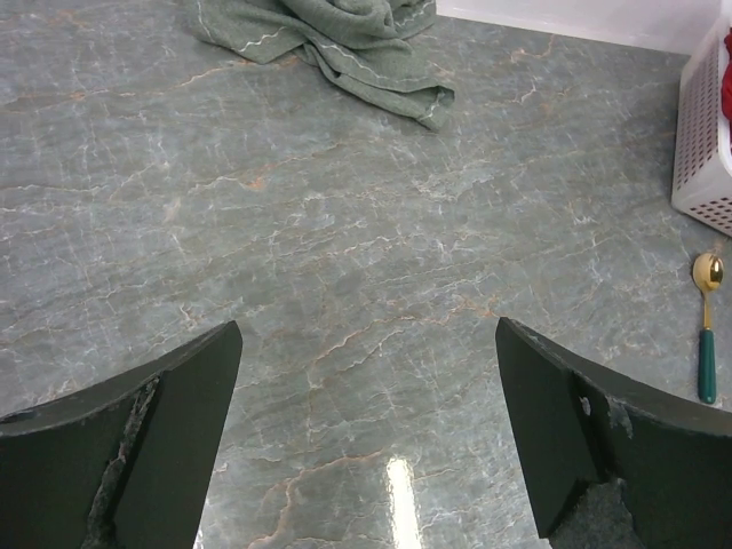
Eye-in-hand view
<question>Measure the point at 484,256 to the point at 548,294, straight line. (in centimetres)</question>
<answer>around 8.0 centimetres</answer>
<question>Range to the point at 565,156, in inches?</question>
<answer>around 21.8 inches</answer>
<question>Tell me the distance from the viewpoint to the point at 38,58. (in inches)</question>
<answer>around 16.4 inches</answer>
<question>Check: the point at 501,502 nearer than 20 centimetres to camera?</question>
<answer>no</answer>
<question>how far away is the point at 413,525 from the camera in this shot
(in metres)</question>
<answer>around 0.358 metres</answer>
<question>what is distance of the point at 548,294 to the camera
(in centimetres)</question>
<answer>around 47.2 centimetres</answer>
